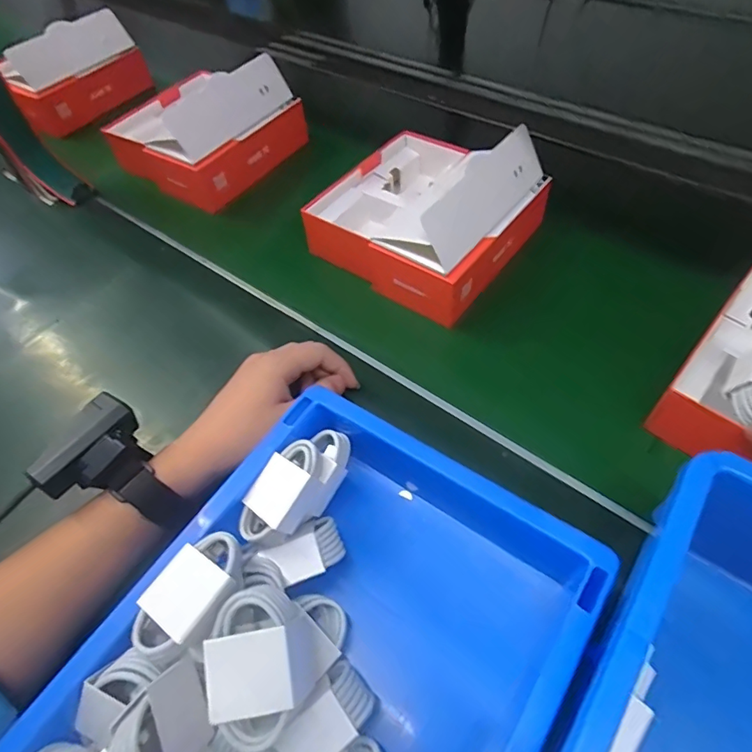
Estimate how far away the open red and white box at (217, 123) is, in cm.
61.7
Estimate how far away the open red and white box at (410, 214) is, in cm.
48.3
